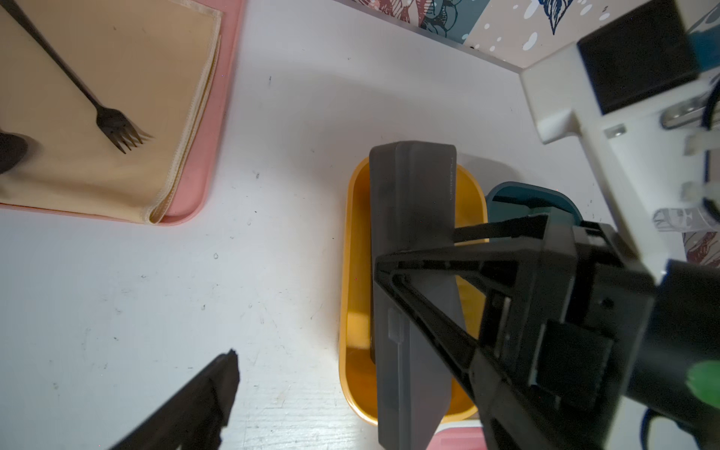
<question>In the wrist-mounted camera's picture, how far above or below the tool's aim does the fork at (116, 127) appear (m)? Return JSON. Count up as positive.</question>
<answer>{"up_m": 0.052}</answer>
<question>In this picture, the pink tray at (193, 186) is left of the gripper or right? Return JSON.</question>
<answer>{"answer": "left"}</answer>
<question>Is the fork at (116, 127) on the left or right of the gripper as seen in the photo? Return JSON.</question>
<answer>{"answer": "left"}</answer>
<question>Robot self-check: advance 0.29 m in gripper direction; still short of the fork at (116, 127)? Return JSON.</question>
<answer>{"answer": false}</answer>
